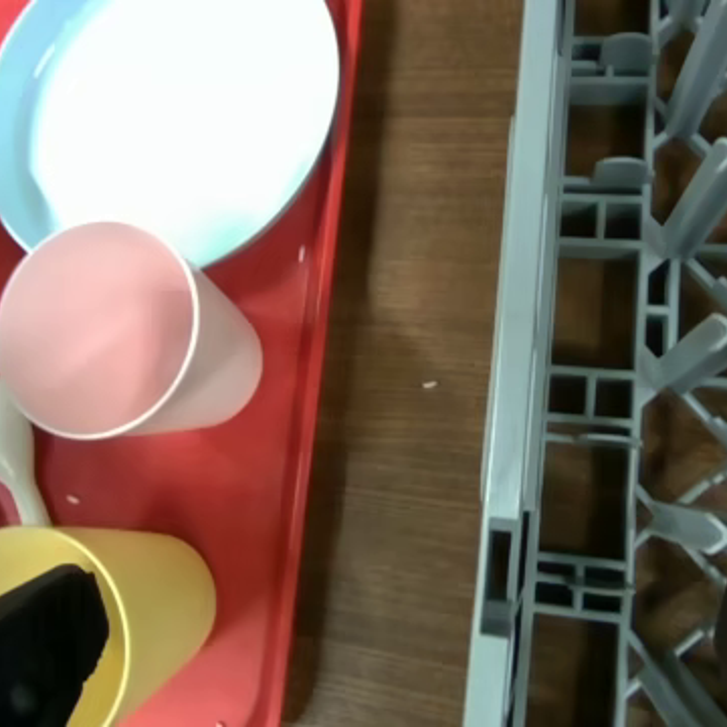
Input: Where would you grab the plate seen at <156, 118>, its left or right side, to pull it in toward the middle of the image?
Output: right
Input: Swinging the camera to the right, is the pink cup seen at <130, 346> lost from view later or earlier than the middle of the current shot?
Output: earlier
